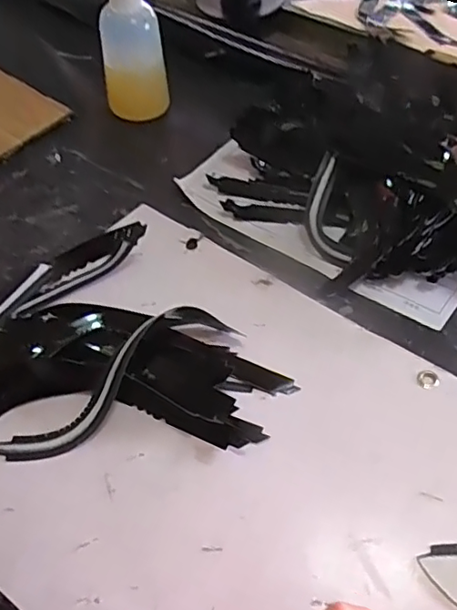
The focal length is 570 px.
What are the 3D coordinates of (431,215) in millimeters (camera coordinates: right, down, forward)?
(166, -69, 480)

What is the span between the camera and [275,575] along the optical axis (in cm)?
32.3

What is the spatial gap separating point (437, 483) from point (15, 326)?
0.347m

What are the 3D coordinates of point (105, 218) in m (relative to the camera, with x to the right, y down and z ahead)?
(-0.115, -0.075, 0.563)

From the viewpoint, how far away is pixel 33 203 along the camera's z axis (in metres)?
0.579

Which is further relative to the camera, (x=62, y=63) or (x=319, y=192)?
(x=62, y=63)

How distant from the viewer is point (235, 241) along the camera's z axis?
21.11 inches

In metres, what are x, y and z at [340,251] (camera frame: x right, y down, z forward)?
(0.100, -0.043, 0.516)

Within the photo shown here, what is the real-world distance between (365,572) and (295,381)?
153 millimetres

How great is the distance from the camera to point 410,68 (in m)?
0.588

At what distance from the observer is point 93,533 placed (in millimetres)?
352

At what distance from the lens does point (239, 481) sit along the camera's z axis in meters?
0.368

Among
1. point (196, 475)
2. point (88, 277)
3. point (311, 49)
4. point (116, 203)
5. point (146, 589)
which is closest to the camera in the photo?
point (146, 589)

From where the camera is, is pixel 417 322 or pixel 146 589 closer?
pixel 146 589

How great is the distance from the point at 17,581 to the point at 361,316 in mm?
325

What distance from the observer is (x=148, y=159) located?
0.628 m

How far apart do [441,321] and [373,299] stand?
59mm

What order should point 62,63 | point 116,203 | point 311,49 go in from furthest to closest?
1. point 62,63
2. point 311,49
3. point 116,203

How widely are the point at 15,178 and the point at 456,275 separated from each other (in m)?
0.433

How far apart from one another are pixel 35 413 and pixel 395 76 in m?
0.462

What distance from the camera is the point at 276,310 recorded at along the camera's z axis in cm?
47.8

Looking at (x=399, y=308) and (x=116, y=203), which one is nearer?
(x=399, y=308)

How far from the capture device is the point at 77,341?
1.495 ft
